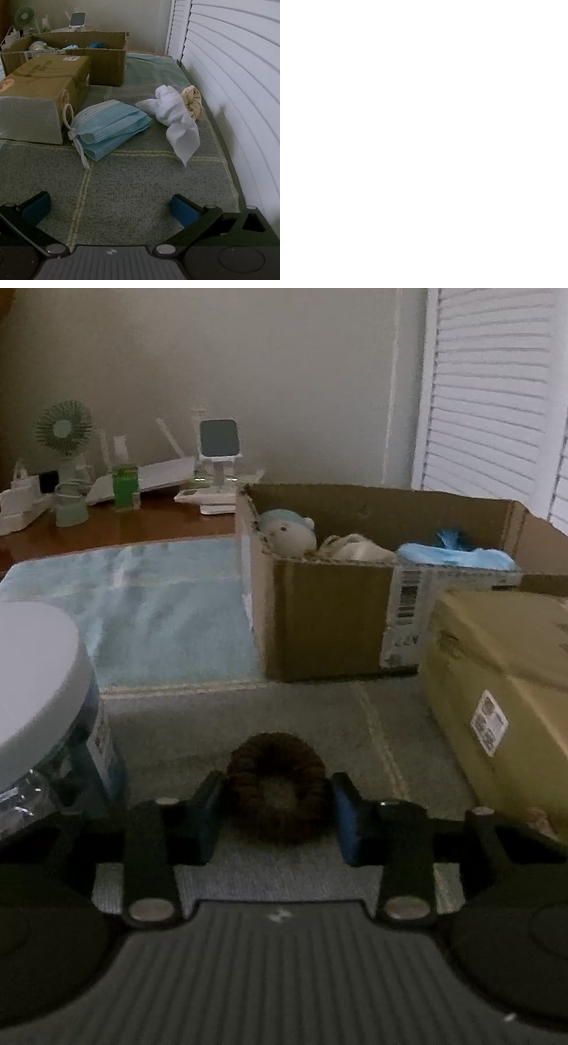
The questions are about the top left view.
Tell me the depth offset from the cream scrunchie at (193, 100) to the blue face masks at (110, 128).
-0.055 meters.
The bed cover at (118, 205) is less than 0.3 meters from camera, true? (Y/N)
Y.
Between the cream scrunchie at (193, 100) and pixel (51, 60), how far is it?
0.192 meters.
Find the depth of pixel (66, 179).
0.155 meters.
